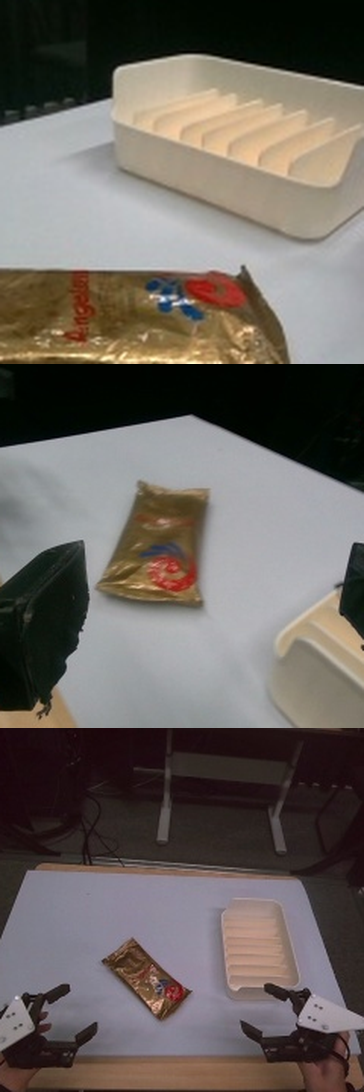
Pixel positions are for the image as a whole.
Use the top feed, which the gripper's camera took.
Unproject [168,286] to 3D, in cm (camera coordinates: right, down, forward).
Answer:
(-0.8, 5.9, 29.9)

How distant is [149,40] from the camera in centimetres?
155.1

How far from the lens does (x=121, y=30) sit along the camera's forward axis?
1.577 m

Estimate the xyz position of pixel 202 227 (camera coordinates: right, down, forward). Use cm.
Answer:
(1.5, 3.6, 42.0)

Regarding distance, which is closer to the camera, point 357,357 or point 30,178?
point 357,357

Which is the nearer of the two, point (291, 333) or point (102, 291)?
point (102, 291)

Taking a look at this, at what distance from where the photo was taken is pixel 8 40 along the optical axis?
2.500 m

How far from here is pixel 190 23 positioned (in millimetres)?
1340

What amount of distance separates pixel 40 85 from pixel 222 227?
2.450 meters

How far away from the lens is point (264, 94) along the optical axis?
53.3 cm

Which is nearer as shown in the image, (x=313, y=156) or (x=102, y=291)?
(x=102, y=291)

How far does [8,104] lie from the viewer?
2.607 m

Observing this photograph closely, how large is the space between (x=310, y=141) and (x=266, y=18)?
71.8 cm

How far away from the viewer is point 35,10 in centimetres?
254.4

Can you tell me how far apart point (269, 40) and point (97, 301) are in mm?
926

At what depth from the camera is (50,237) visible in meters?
0.389

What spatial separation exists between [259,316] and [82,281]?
10.0 centimetres
